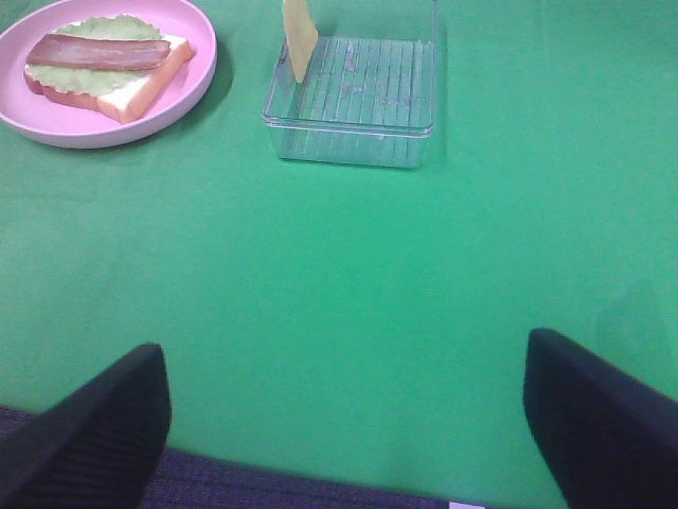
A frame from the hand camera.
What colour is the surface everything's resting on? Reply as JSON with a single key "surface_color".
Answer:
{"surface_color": "green"}
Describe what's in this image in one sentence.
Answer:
A wrist-camera view of a green surface with a pink plate holding bread, lettuce and a bacon-like strip, next to a clear container with a tan piece in it, and dark gripper fingers at the lower edges.
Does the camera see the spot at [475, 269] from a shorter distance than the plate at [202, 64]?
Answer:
Yes
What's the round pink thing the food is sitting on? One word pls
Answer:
Plate
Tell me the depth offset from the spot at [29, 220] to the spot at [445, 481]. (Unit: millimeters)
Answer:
-110
